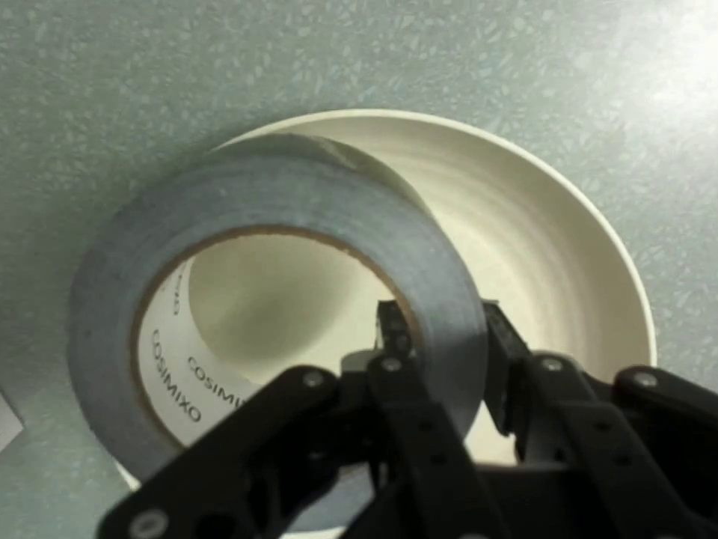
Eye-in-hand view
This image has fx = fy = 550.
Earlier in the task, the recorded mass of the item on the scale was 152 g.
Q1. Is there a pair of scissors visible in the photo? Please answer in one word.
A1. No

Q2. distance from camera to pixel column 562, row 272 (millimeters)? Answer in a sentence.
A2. The camera is separated from pixel column 562, row 272 by 245 millimetres.

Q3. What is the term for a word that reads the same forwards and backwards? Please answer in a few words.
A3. A palindrome

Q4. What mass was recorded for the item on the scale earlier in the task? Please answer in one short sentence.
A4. The recorded mass was 152 g.

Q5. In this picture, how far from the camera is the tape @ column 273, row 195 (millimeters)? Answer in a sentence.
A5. The camera is separated from the tape @ column 273, row 195 by 132 millimetres.

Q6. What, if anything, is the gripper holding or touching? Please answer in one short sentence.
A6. The gripper is holding a roll of grey tape.

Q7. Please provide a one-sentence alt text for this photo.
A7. A black robotic gripper and a roll of grey tape are seen above a cream-coloured dish on a speckled surface.

